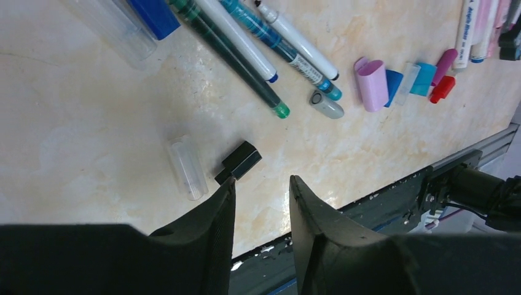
Quick question, how long is the black cap at (238, 162)? A rough figure will do. Answer in a sentence.
Answer:
Judging from the image, the black cap at (238, 162) is about 3 cm long.
From where this photo was taken, how far away is the pink cap at (371, 84)? A rough figure will do. Answer in a sentence.
Answer:
The distance between the lens and the pink cap at (371, 84) is 21 cm.
What's the 3D distance the worktop at (74, 123) to the red cap at (442, 88)? A rough figure will do. Answer in a sentence.
Answer:
The worktop and the red cap at (442, 88) are 35 cm apart.
Which is closer: the pens, the worktop? Answer in a sentence.
Answer:
Measured from the camera, the closer of the pens and the worktop is the worktop.
Would a 3.2 cm slot accommodate the black cap at (238, 162) widthwise? True or false?
Answer:
True
